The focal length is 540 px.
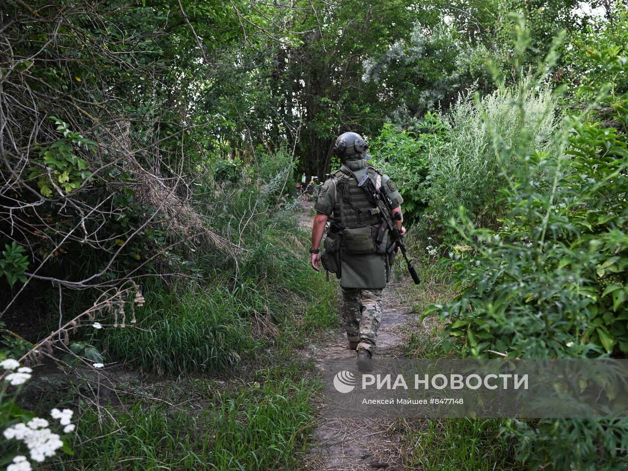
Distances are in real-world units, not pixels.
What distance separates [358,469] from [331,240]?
1990 mm

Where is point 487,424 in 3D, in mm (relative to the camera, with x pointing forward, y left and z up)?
(3106, -1015, -1101)

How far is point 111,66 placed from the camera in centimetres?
437

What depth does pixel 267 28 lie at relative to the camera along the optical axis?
9361mm

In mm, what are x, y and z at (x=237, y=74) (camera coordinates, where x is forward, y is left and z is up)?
(8055, 1153, 2407)

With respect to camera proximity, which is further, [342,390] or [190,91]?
[190,91]

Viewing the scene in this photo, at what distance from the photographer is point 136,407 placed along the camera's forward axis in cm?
331

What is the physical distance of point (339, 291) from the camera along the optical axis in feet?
21.8

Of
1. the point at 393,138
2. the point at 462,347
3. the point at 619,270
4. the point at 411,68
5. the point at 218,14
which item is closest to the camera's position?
the point at 619,270

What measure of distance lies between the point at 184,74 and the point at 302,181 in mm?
10608

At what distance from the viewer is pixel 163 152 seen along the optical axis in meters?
5.81

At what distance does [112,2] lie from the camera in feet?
15.1

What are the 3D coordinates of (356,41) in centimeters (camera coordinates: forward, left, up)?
(1746, -139, 634)

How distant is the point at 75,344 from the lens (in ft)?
10.4

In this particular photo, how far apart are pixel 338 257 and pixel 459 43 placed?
15.7m

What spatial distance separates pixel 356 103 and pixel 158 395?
16314mm

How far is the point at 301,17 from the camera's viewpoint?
13.8 meters

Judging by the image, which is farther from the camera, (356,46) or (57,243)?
(356,46)

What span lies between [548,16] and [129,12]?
14.1 meters

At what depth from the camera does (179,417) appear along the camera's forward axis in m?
3.30

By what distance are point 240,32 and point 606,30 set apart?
25.2 feet

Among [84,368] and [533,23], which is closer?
[84,368]

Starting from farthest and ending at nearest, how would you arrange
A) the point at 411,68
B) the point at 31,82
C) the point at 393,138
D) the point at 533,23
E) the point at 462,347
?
1. the point at 411,68
2. the point at 533,23
3. the point at 393,138
4. the point at 31,82
5. the point at 462,347
